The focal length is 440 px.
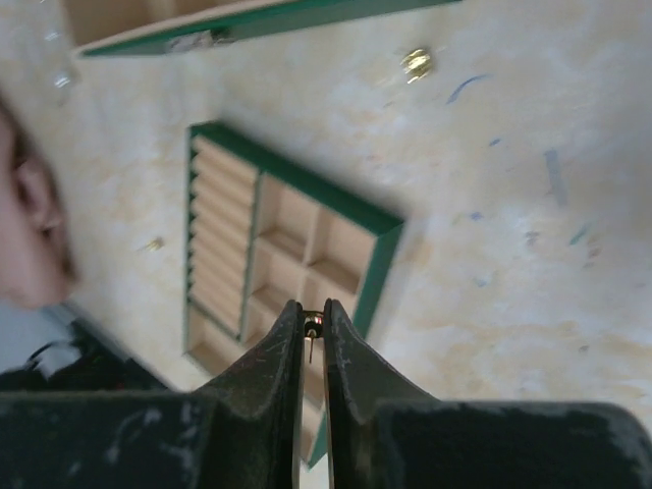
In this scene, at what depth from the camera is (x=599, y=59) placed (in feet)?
0.52

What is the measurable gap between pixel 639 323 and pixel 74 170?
51.6 centimetres

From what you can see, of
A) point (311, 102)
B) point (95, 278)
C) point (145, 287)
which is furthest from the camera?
point (95, 278)

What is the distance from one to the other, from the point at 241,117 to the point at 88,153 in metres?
0.25

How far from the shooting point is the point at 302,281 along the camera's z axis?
0.27 m

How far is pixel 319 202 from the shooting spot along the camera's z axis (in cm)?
23.9

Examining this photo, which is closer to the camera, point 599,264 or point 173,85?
point 599,264

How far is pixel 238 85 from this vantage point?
279mm

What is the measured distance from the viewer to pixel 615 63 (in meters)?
0.16

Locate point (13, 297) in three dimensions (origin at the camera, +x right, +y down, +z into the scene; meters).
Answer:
(-0.432, 0.074, 0.604)

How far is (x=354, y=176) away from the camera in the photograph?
246mm

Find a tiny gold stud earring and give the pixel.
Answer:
(312,325)

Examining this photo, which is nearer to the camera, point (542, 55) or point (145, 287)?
point (542, 55)

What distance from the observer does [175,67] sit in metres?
0.31

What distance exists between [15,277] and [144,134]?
0.35 meters

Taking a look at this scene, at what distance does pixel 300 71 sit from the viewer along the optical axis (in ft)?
0.81

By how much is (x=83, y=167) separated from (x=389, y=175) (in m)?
0.38

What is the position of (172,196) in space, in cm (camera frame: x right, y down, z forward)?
(-12.9, -4.1, 37.1)
